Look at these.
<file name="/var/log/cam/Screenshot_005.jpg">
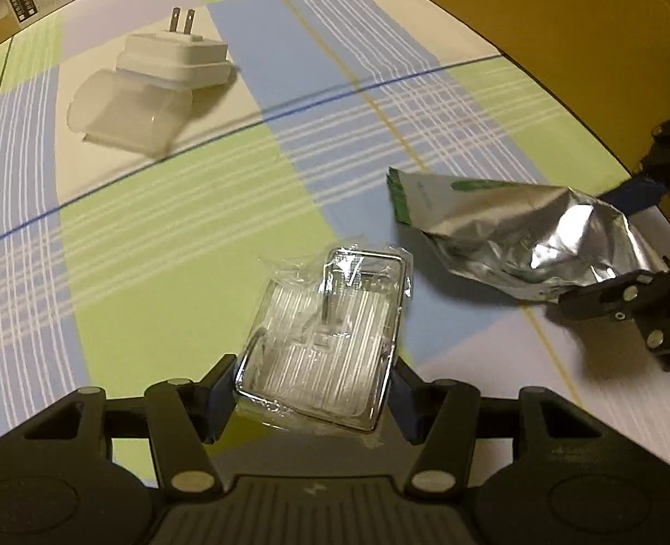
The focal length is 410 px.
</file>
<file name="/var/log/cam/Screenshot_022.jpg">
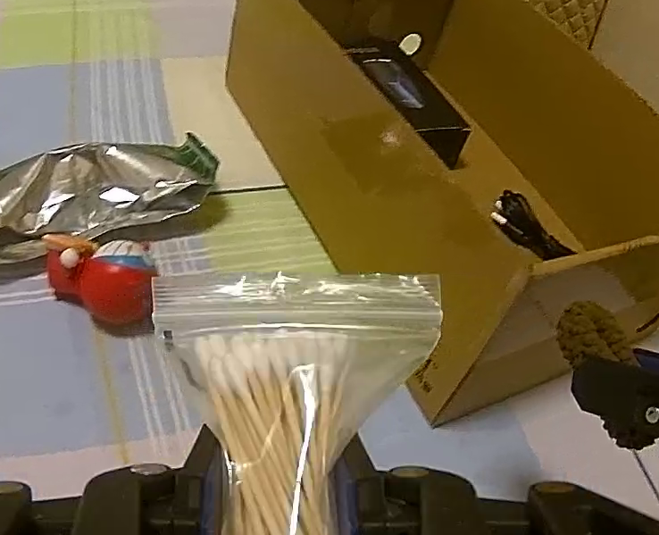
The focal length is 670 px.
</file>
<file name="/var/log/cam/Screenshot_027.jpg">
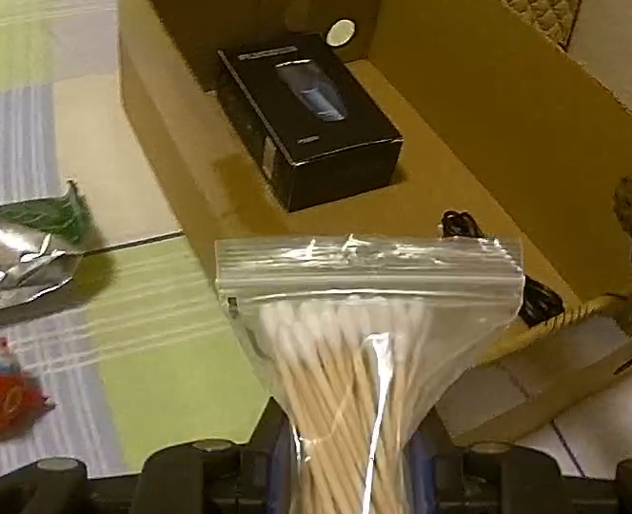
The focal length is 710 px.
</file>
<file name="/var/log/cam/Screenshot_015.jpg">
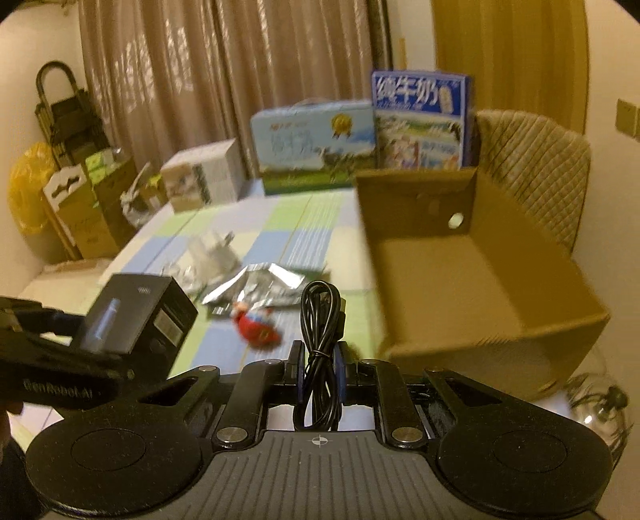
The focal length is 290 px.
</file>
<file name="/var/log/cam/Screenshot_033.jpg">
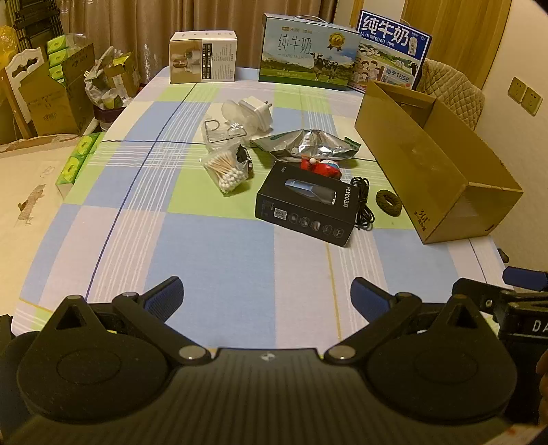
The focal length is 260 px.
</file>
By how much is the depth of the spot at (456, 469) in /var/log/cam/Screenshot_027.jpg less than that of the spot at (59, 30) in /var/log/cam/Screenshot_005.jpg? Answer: 0.19 m
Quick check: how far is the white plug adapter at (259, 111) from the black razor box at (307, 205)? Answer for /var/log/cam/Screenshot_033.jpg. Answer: Around 0.23 m
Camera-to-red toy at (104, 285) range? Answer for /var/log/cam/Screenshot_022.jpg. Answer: Around 0.33 m
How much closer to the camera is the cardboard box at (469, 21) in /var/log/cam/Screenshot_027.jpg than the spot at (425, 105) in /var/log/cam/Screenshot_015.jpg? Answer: 0.08 m
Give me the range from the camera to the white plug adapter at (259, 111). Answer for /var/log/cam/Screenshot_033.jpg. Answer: Around 0.43 m
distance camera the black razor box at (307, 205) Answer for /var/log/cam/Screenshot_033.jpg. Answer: Around 0.31 m
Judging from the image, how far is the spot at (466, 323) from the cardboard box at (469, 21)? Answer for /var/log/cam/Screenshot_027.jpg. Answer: Around 0.35 m
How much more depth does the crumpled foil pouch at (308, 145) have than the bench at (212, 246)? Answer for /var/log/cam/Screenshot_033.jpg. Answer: Around 0.12 m
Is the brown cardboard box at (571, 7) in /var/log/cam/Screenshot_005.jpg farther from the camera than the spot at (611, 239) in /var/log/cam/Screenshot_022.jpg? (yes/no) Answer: No
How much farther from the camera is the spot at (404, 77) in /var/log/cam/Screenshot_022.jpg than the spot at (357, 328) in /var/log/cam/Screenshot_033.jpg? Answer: 0.27 m
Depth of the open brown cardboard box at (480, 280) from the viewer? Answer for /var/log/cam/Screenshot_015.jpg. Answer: Around 0.40 m
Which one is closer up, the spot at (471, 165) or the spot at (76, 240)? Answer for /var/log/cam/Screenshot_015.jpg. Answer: The spot at (471, 165)
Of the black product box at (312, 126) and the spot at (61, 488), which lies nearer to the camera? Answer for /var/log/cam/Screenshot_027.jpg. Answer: The spot at (61, 488)
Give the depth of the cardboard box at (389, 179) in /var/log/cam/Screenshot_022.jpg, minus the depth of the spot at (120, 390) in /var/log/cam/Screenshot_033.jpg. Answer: 0.30 m
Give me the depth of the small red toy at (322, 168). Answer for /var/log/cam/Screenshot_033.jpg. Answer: Around 0.37 m
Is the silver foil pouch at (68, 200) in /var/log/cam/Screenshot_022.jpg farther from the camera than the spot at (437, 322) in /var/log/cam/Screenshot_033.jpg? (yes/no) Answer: Yes
